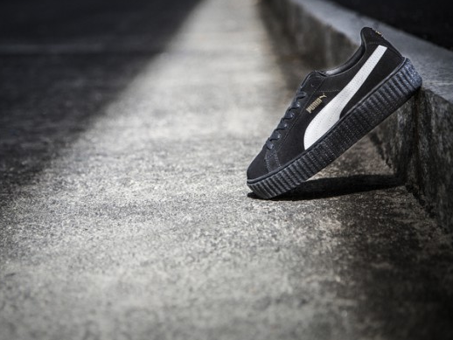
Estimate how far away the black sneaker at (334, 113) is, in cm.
279.8
